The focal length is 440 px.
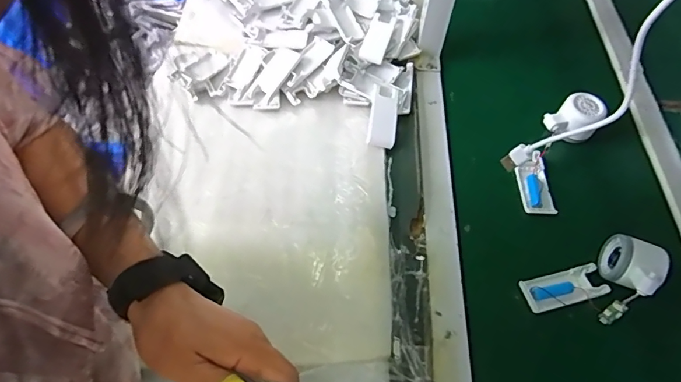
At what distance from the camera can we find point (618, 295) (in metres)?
0.529

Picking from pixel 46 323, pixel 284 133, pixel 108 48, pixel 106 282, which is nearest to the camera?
pixel 46 323

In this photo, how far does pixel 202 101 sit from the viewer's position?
665mm

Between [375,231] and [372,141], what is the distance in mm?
143

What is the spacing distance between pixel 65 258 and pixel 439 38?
2.021 feet

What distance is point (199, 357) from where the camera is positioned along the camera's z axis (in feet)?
0.909

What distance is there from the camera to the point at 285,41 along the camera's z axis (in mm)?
707

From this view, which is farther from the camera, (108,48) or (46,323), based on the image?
(108,48)

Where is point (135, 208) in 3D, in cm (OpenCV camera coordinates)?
(-16.3, 1.4, 35.1)

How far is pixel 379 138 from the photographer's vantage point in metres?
0.640

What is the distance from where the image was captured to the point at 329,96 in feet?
2.223

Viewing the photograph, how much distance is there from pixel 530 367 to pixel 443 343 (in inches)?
3.71

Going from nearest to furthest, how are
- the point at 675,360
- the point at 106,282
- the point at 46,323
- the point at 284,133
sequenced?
the point at 46,323
the point at 106,282
the point at 675,360
the point at 284,133

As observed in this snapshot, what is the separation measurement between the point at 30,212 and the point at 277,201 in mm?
343

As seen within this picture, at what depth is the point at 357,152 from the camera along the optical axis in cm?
63.4

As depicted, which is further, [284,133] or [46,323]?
[284,133]

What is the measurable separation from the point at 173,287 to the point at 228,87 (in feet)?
1.410

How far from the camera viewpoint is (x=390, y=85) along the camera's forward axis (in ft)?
2.215

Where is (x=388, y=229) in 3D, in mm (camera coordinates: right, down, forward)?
(62, 50, 571)

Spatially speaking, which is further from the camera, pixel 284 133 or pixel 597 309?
pixel 284 133

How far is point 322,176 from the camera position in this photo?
24.03 inches

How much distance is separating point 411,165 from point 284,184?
0.597ft

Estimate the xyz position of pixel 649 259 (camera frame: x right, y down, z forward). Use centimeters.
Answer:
(36.1, 8.0, 51.4)
